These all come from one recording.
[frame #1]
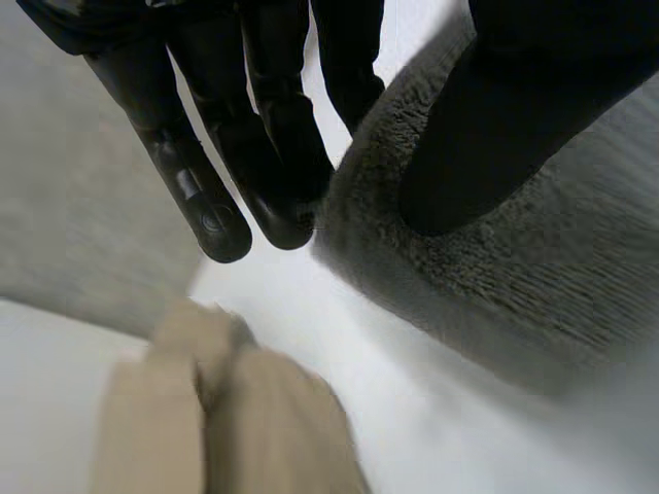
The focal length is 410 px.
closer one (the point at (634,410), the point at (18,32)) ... The point at (634,410)
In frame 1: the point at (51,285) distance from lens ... 0.631 m
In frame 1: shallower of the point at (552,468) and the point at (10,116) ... The point at (552,468)
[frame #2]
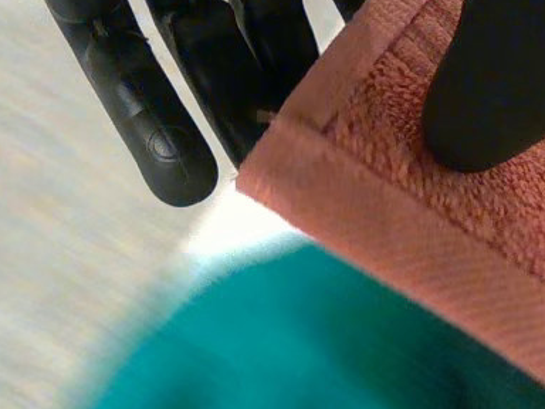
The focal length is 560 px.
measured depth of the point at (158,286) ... 0.634 m
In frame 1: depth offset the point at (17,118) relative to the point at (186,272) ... -0.158 m
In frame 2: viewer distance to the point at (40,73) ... 0.561 m
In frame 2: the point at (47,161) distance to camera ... 0.576 m
